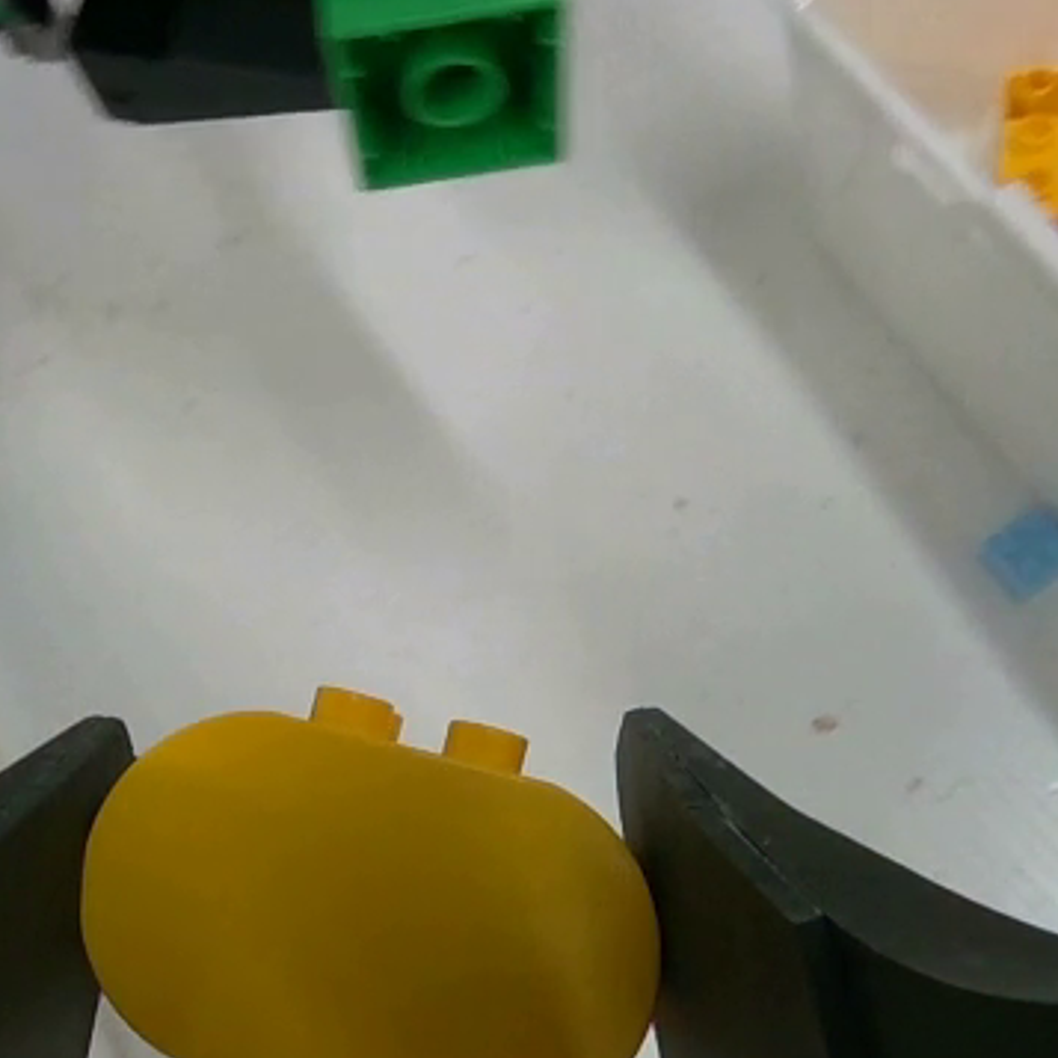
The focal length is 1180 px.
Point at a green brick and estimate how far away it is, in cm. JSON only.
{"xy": [443, 54], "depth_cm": 15.7}
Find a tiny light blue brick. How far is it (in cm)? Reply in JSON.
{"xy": [1026, 552], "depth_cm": 27.6}
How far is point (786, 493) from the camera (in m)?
0.31
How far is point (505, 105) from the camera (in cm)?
17.0
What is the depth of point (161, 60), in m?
0.19
